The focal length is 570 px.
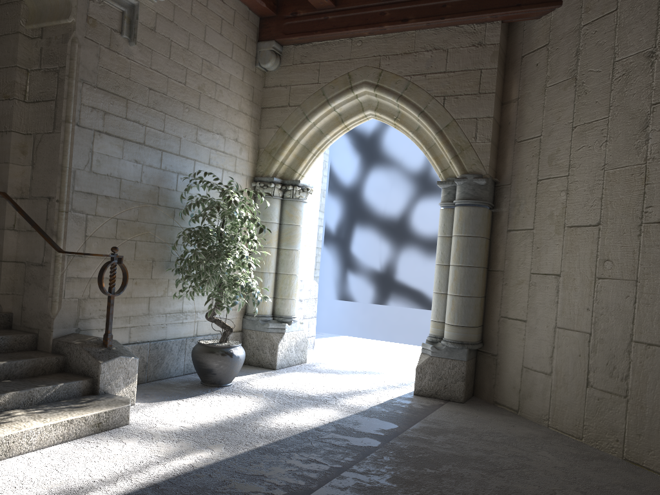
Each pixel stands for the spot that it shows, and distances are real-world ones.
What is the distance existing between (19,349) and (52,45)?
1.88 meters

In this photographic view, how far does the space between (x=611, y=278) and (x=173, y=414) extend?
2.77m

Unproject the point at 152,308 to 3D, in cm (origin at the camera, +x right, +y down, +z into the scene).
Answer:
(-132, 25, 423)

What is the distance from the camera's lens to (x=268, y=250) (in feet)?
17.2

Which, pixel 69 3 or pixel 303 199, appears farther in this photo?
pixel 303 199

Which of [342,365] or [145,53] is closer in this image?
[145,53]

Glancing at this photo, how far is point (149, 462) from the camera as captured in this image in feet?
8.63

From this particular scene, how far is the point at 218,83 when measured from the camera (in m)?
4.71

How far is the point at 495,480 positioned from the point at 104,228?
9.28 feet

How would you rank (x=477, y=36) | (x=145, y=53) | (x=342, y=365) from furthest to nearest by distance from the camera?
(x=342, y=365) > (x=477, y=36) > (x=145, y=53)

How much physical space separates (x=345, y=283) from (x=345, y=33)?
3.00m

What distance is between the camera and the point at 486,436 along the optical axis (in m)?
3.52

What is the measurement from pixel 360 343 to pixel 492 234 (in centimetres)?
323

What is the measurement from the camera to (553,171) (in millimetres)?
3989

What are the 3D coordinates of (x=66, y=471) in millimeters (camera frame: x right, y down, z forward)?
(-1131, 845, 2446)

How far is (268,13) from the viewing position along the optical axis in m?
5.04

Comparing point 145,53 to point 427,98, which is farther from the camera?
point 427,98

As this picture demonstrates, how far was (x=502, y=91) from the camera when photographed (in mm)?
4601

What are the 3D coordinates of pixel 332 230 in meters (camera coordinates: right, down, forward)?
(0.04, -0.54, 7.02)

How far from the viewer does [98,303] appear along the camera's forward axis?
149 inches

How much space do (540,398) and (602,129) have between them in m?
1.83

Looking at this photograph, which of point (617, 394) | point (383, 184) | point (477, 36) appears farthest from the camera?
point (383, 184)

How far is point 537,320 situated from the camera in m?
4.04
